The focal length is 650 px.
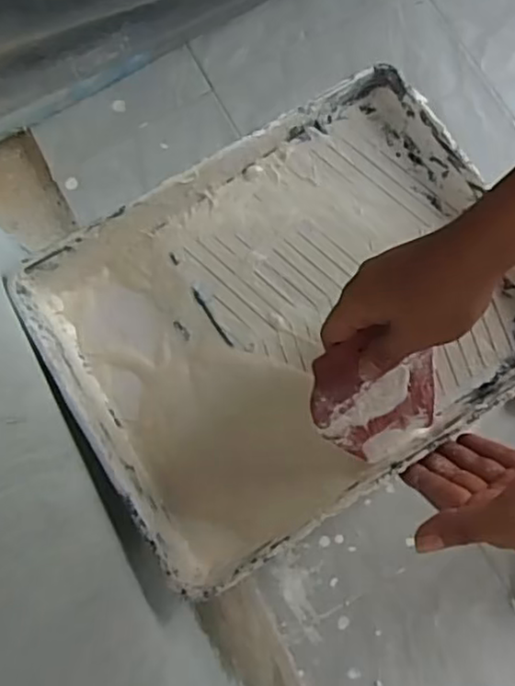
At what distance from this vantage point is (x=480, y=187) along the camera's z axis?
0.498 meters

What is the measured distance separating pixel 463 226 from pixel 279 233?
178 millimetres

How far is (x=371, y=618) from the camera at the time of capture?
91.1 cm

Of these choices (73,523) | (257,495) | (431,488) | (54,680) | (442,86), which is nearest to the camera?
(54,680)

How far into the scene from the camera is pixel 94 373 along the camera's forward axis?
1.781 ft

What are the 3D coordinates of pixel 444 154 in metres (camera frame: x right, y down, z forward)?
(0.150, -0.150, 0.512)

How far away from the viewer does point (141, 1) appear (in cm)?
82.4

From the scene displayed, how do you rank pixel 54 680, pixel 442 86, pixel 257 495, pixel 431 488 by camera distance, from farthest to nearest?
pixel 442 86 > pixel 257 495 > pixel 431 488 > pixel 54 680

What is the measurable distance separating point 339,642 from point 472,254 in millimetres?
698

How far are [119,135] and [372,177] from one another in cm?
63.2

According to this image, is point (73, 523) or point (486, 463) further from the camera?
point (486, 463)

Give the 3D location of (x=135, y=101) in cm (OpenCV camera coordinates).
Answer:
(-19.6, -38.9, 104.1)

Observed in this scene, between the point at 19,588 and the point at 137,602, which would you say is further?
the point at 137,602

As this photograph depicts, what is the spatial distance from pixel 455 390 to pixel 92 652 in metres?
0.309

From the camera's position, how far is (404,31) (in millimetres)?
1021

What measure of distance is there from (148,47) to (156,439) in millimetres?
695

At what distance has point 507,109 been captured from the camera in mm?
998

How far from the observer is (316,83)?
3.400 feet

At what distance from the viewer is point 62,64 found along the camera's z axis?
2.943 feet

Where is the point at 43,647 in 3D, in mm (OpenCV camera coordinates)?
(-89, 127, 283)

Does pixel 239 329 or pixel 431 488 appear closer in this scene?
pixel 431 488

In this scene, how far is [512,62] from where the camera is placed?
1.020 m

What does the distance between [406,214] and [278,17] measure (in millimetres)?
669
